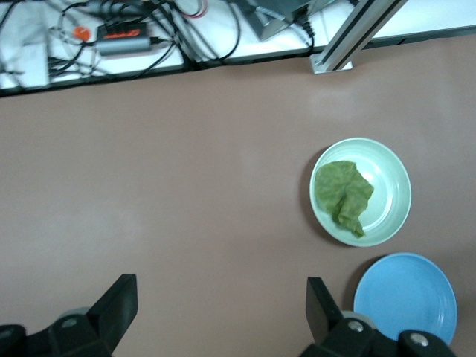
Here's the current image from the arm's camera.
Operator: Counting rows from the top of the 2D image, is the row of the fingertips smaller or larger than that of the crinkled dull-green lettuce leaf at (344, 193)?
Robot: larger
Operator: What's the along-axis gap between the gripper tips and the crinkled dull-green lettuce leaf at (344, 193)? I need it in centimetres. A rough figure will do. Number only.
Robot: 37
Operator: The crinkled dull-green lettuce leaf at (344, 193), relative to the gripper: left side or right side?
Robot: right
